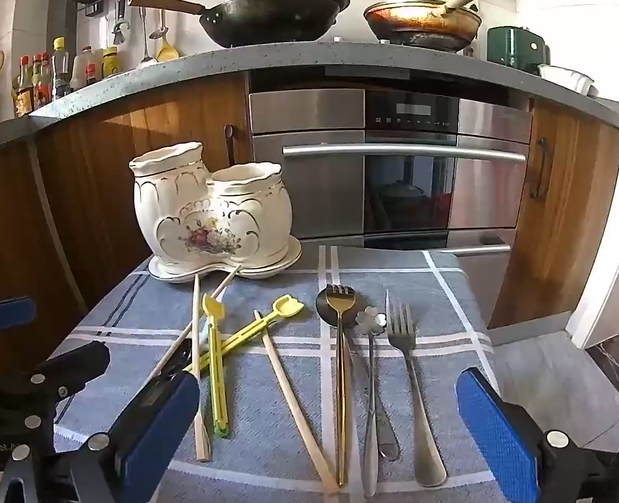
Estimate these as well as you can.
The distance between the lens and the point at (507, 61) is 80.6 centimetres.
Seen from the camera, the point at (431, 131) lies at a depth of 54.7 centimetres.
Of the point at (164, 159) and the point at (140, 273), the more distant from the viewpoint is the point at (140, 273).
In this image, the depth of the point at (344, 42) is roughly 44.0 centimetres.
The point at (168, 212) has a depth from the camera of 29.9 centimetres.
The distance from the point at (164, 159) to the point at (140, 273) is 18.2 centimetres.
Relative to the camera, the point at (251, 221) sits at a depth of 30.6 centimetres.
